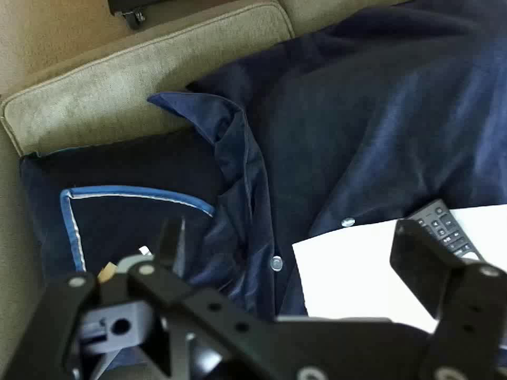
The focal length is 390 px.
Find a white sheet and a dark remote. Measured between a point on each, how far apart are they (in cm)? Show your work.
White sheet: at (359, 268), depth ≈ 54.4 cm
Dark remote: at (446, 226), depth ≈ 50.7 cm
Difference in the image plane ≈ 11.8 cm
Depth difference = 54.4 - 50.7 = 3.7 cm
Distance = √(difference in the image plane² + depth difference²) = √(11.8² + 3.7²) = 12.4 cm
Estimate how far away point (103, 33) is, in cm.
106.4
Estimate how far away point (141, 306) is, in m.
0.11
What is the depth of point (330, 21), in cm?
71.5
